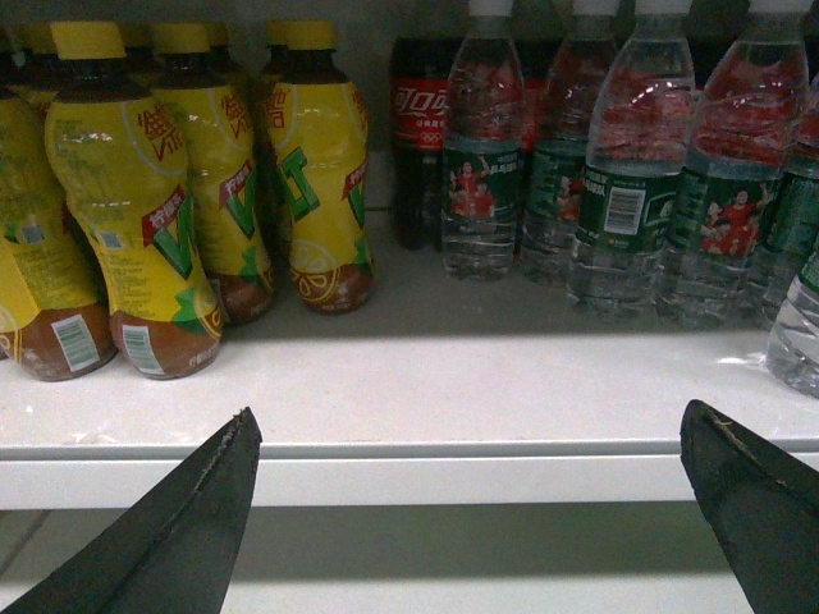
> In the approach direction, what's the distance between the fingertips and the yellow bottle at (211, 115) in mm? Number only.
260
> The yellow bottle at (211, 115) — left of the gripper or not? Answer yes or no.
yes
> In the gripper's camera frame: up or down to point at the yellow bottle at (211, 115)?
up
